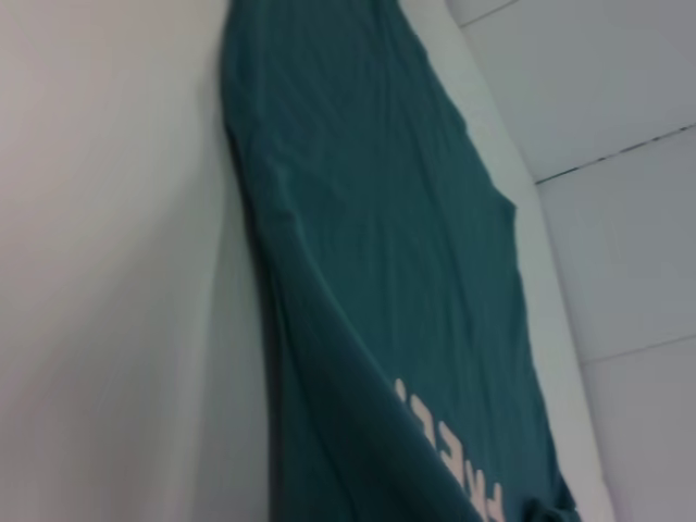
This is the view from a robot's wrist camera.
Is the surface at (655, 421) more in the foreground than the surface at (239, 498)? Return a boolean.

false

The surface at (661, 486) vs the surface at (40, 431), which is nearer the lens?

surface at (40, 431)

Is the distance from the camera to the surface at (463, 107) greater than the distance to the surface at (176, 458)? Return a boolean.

true

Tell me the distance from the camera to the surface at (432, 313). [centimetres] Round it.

46

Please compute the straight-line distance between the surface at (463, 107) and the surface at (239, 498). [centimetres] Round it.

69

